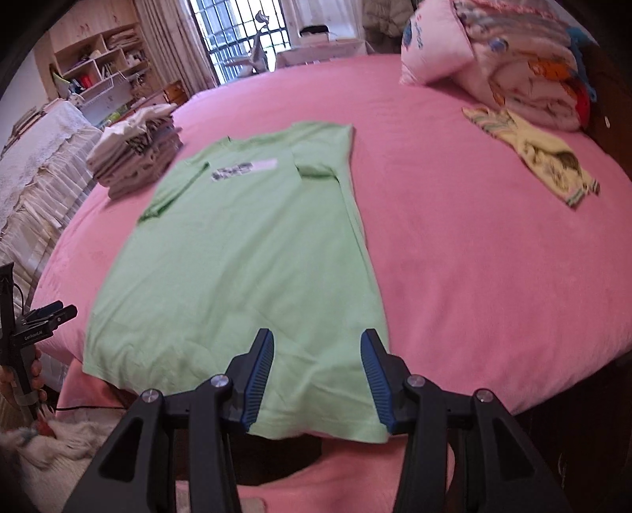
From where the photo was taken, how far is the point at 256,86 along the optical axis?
894 mm

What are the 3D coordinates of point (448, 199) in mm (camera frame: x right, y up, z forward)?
(184, 102, 294)

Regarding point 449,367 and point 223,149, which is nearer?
point 449,367

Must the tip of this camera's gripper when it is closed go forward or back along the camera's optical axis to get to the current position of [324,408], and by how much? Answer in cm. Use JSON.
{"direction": "forward", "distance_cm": 5.2}

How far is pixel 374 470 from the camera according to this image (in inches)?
6.06

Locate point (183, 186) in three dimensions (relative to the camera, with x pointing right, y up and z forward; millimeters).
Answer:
(-278, 180, 433)

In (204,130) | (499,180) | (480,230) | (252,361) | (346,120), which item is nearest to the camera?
(252,361)

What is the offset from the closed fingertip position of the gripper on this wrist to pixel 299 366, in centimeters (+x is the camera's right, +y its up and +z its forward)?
(-1.6, -4.6, 7.3)

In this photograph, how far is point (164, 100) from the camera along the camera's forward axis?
153.0cm

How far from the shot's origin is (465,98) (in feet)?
1.76

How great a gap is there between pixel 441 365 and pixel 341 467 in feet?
0.42

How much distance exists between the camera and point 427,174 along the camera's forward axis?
1.091 ft

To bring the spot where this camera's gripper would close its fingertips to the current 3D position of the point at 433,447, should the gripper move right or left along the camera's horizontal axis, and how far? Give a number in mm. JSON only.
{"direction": "right", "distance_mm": 28}

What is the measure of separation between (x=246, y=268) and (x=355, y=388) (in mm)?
176

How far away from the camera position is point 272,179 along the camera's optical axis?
377 mm

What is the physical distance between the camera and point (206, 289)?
0.27m

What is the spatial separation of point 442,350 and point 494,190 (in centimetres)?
28.2

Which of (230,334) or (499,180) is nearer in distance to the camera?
(230,334)

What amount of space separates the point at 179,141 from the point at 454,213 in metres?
0.78

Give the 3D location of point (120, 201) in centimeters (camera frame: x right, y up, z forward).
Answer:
(-56.9, 20.7, 51.2)

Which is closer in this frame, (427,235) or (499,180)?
(427,235)

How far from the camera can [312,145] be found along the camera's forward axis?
1.391ft

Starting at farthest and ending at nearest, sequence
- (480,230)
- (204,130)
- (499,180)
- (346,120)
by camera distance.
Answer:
(204,130)
(346,120)
(499,180)
(480,230)

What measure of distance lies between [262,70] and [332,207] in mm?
2082

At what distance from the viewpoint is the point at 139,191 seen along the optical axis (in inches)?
20.03

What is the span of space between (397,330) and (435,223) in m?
0.15

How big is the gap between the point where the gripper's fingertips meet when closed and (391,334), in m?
0.10
